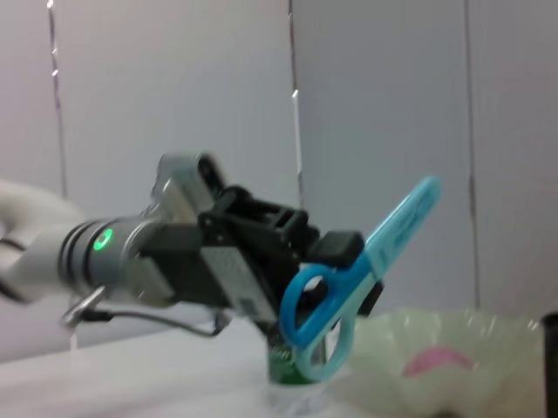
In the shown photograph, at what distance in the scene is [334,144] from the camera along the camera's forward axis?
86.9 cm

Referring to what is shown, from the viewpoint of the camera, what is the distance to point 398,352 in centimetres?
59.7

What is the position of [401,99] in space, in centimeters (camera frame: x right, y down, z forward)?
(15.8, -15.1, 72.1)

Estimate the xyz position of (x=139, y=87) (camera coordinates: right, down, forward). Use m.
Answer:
(-0.228, -0.193, 0.834)

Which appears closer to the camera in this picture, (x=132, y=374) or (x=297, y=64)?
(x=132, y=374)

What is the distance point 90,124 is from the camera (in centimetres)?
80.2

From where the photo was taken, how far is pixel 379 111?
2.506 ft

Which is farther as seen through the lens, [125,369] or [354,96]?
[354,96]

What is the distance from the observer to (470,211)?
0.633 meters

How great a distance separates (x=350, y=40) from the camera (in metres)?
0.809

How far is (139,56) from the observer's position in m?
0.831

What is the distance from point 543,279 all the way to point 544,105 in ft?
0.586

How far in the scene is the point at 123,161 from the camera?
827 millimetres

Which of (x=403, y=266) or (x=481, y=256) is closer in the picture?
(x=481, y=256)

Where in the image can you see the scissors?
(357, 277)

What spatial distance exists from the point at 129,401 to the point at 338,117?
520 mm

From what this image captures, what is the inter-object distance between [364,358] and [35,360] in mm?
500

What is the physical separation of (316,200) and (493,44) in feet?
1.390
